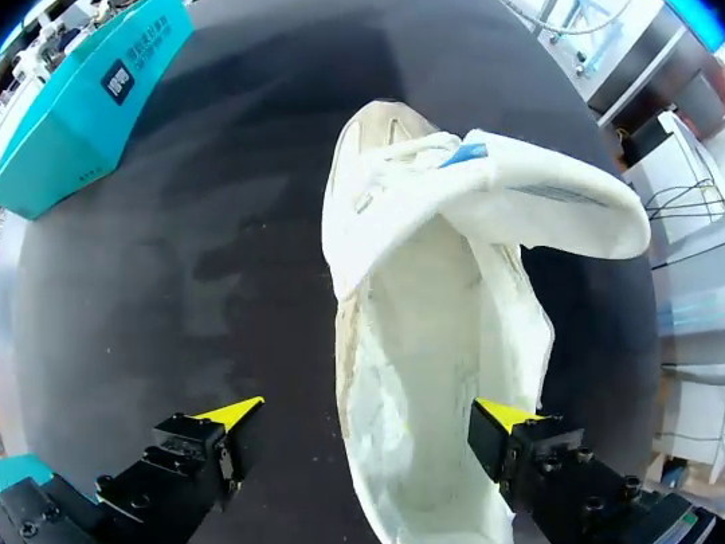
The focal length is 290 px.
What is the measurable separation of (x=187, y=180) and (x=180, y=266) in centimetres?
8.7

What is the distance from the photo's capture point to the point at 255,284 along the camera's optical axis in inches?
7.92

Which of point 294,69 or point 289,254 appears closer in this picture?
point 289,254

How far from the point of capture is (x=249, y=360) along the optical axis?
0.187 m

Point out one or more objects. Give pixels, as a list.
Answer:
- shoe (434,302)
- teal box (91,101)

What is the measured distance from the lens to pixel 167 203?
220mm

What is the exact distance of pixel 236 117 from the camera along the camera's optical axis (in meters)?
0.243

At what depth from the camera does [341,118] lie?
9.47 inches

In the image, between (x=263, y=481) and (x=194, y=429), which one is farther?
(x=263, y=481)

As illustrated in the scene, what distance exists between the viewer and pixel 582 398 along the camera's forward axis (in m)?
0.178

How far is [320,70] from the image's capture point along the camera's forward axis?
10.30 inches

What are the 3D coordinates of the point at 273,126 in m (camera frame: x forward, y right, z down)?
(0.239, -0.086, -0.140)

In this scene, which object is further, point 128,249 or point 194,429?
point 128,249

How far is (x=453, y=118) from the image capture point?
24.4cm

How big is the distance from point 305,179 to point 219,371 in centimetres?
16.6

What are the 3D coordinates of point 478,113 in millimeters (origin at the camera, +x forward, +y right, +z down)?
(248, 119, -170)

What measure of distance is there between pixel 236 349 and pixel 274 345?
1.19 inches

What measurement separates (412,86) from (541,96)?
18.4 centimetres
